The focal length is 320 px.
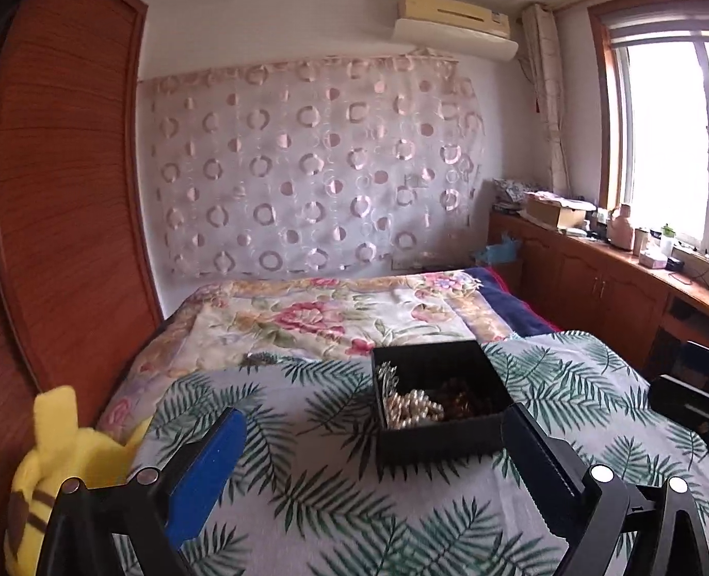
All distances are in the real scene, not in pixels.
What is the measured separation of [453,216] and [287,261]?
47.52 inches

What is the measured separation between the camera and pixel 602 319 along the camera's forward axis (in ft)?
3.94

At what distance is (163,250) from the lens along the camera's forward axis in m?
1.98

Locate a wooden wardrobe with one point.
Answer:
[55, 200]

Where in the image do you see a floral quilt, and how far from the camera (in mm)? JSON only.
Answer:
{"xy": [334, 314], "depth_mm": 1211}

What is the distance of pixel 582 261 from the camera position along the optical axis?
1327 mm

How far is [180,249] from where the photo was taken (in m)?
2.00

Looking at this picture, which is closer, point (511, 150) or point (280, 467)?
point (280, 467)

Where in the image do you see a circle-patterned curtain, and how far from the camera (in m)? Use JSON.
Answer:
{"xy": [313, 164], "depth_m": 1.953}

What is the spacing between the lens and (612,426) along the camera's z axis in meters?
0.26

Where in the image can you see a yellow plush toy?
[66,458]

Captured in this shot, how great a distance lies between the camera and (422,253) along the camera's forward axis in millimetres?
2237

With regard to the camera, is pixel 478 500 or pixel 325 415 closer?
pixel 478 500

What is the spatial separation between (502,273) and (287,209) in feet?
4.70

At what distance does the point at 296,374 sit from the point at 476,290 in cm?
114.1

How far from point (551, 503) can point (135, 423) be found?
81.0 cm

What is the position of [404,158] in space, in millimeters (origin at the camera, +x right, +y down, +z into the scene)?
(321, -881, 1997)

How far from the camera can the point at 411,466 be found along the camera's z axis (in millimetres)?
261

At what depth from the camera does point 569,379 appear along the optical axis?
13.67 inches

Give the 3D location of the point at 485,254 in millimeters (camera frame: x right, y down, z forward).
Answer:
(794, -214, 1823)

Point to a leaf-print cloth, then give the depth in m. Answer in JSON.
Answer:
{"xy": [324, 510], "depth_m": 0.222}

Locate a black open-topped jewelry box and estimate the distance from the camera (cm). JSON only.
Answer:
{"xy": [440, 407], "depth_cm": 30.1}
